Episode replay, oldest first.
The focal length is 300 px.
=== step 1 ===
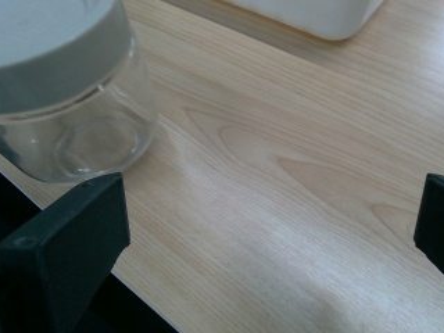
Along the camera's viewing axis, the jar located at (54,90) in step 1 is 4.4 inches out.
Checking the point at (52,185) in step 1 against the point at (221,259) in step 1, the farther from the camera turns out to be the point at (52,185) in step 1.
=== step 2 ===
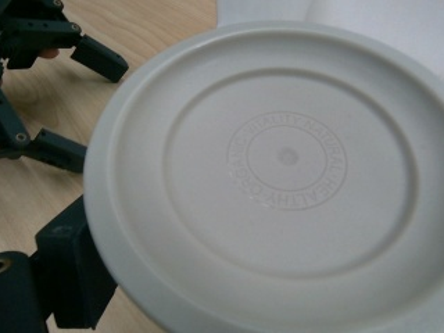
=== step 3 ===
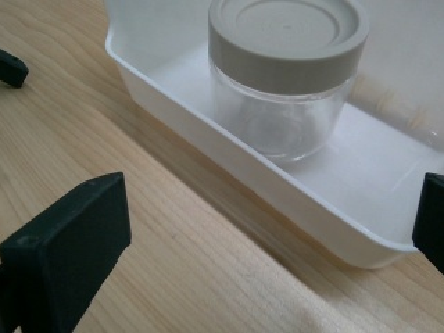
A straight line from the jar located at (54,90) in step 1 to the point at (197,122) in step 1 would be 3.7 inches long.
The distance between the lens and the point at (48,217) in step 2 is 8.0 inches.
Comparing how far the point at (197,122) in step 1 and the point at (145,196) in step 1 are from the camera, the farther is the point at (197,122) in step 1.
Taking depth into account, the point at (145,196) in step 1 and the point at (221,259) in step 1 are 2.2 inches apart.
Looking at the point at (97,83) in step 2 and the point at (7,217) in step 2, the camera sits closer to the point at (7,217) in step 2.
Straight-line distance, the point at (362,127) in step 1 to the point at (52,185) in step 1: 7.4 inches.
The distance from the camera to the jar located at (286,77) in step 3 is 5.1 inches.
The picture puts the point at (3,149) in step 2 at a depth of 7.1 inches.
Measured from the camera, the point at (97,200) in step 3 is 3.0 inches away.
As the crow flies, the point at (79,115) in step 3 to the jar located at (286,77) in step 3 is 6.9 inches.
